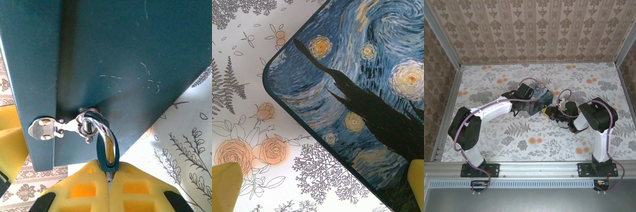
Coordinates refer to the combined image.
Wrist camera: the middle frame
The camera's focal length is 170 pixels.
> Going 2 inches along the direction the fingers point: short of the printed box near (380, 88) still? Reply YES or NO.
NO
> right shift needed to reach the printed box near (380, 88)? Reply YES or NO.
YES
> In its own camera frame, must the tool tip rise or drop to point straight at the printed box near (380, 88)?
up
